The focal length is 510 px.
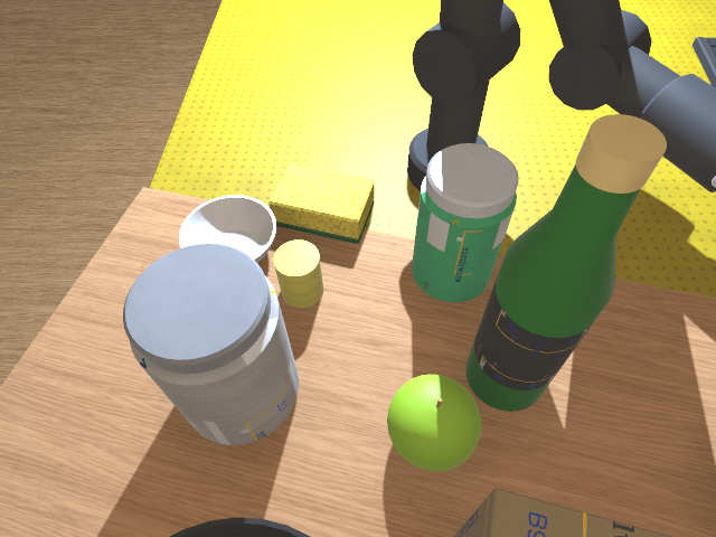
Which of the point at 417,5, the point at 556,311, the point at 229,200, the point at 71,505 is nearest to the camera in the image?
the point at 556,311

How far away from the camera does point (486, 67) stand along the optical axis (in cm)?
39.0

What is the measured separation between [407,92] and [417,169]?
0.544 ft

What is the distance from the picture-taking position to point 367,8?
0.72 meters

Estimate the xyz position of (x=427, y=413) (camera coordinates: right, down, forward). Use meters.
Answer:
(0.044, 0.091, 0.319)

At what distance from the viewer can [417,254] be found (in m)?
0.41

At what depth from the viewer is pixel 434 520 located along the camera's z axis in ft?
1.10

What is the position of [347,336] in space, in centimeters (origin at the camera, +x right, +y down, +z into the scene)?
(-0.9, 5.5, 41.6)

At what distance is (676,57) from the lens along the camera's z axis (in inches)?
25.21

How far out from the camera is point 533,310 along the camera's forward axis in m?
0.27

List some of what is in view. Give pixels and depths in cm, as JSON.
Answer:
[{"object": "bottle", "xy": [562, 267], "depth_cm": 25.1}, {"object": "jar", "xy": [214, 341], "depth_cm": 26.6}, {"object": "cylinder", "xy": [299, 273], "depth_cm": 39.6}]

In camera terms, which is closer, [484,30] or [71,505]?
[71,505]

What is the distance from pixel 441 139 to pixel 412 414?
258mm

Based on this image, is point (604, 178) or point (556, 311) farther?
point (556, 311)

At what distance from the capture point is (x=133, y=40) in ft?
5.91

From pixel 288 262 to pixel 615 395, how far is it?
10.63 inches

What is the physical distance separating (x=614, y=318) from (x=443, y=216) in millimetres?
185

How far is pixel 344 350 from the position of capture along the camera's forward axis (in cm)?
40.8
